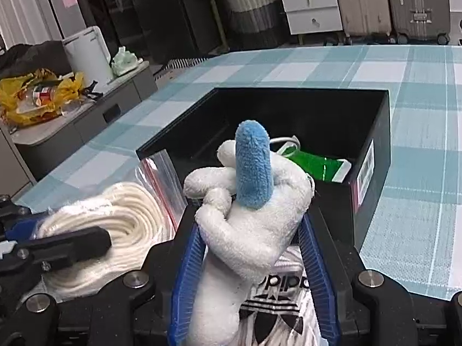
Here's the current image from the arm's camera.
From the camera's point of view, does the blue ear need to move closer or farther to get to the black box seen at (334, 122)?
farther

Which way must the blue ear move to reach the black box seen at (334, 122), left or right?
right

